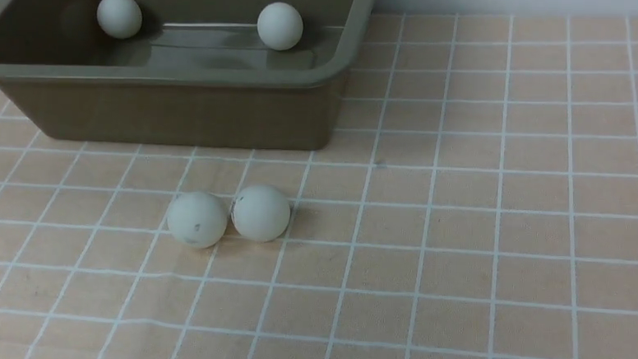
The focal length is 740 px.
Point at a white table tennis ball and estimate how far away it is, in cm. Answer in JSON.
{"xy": [261, 202], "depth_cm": 49.8}
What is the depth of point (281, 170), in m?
0.569
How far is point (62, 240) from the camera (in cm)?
54.9
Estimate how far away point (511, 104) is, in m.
0.584
